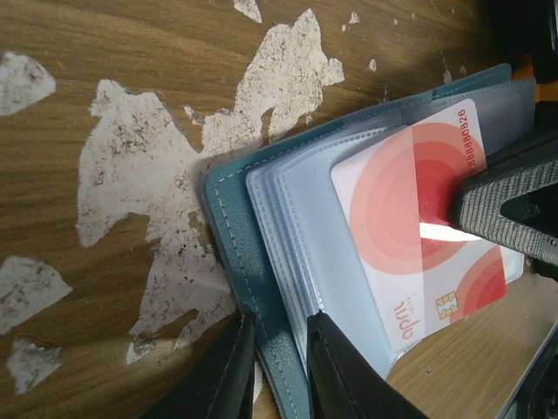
### Say the depth of the surface at x=280, y=316. Use mm.
99 mm

### Straight-line distance, the surface at x=67, y=306 to the surface at x=257, y=38, in mm?
80 mm

### At which pixel can you see the red-and-white card, and how far away, in mm?
x=410, y=253, 120 mm

